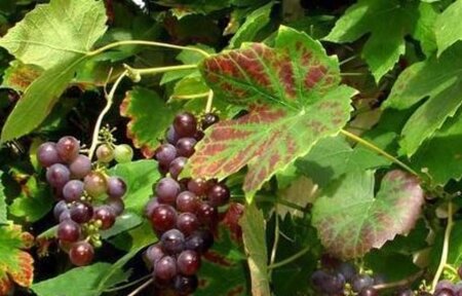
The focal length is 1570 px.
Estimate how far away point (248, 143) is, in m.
0.911
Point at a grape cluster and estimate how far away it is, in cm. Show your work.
Pixel: (82, 194)
Opposite edges: (76, 139), (88, 263)
Apparent size = sqrt((88 - 76)^2 + (263 - 139)^2) = 125 px
Real size ≈ 7.7 cm
Distance = focal length * real size / apparent size = 1570 * 7.7 / 125 = 96.7 cm
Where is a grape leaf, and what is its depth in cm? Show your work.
Pixel: (275, 107)
Opposite edges: (205, 175), (324, 51)
Apparent size = sqrt((324 - 205)^2 + (175 - 51)^2) = 172 px
Real size ≈ 10.0 cm
Distance = focal length * real size / apparent size = 1570 * 10.0 / 172 = 91.3 cm
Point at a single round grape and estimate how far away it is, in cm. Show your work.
Pixel: (163, 218)
Opposite edges: (156, 230), (170, 206)
Apparent size = sqrt((170 - 156)^2 + (230 - 206)^2) = 28 px
Real size ≈ 1.7 cm
Distance = focal length * real size / apparent size = 1570 * 1.7 / 28 = 95.3 cm
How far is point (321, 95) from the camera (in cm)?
91.8
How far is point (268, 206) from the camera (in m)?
1.042
